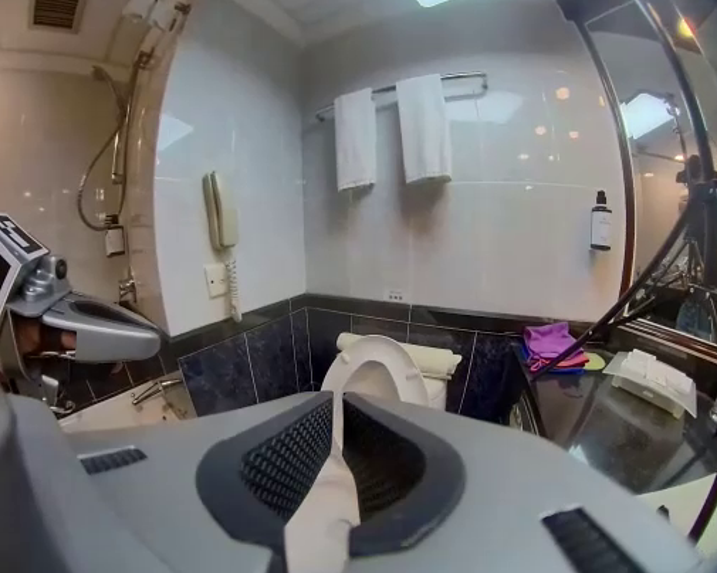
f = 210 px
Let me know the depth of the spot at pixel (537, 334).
54.1 cm
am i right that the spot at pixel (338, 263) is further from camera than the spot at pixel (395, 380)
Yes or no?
yes
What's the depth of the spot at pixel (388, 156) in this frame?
67.5 cm
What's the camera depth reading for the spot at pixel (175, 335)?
43.9 cm
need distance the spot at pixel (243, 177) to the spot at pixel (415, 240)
59.9 cm
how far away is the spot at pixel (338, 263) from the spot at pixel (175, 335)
60.6 cm
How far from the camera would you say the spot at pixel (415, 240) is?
69.9 cm
